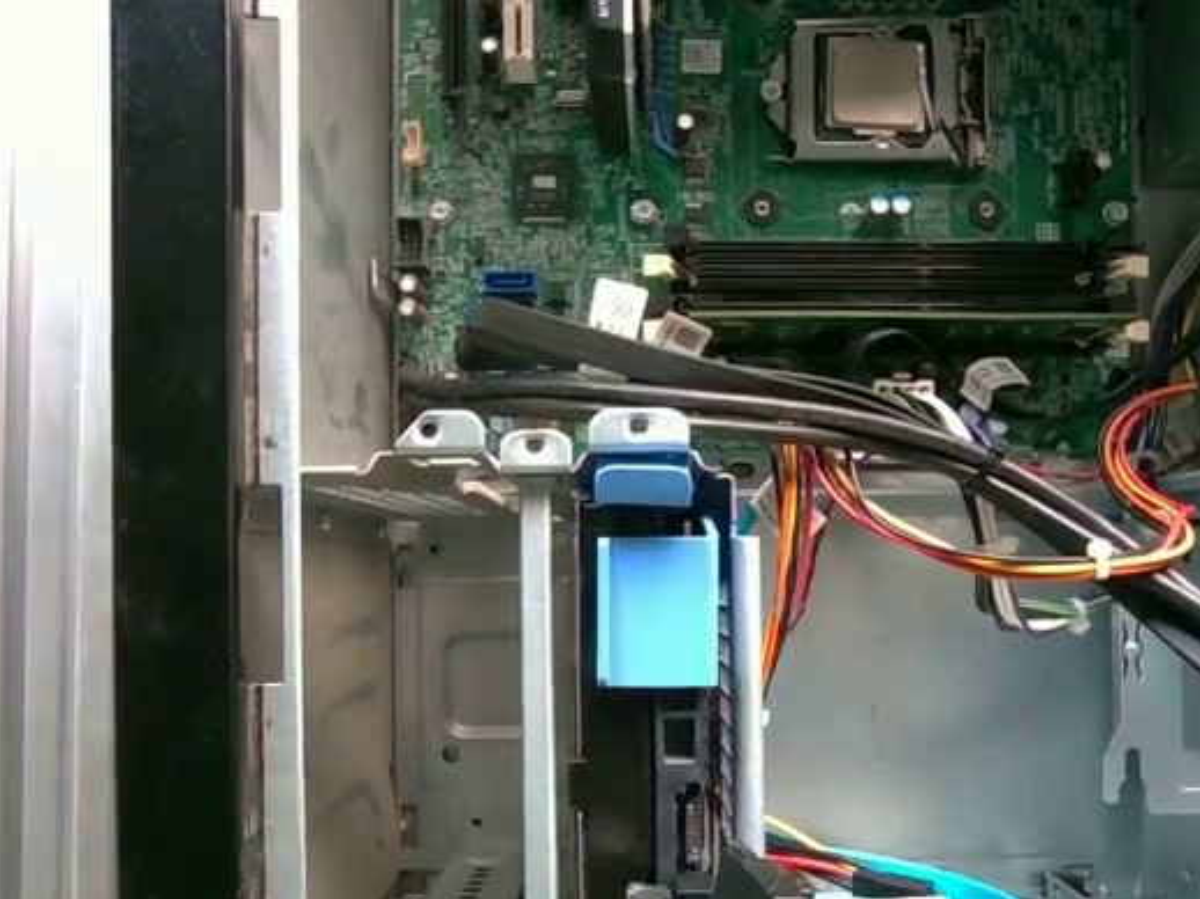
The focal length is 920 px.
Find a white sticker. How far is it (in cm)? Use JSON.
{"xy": [990, 371], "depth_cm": 28.4}
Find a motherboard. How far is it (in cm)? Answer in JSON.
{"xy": [867, 186], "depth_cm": 29.9}
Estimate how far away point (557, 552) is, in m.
0.17
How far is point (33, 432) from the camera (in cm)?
31.2
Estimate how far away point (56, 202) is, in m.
0.31
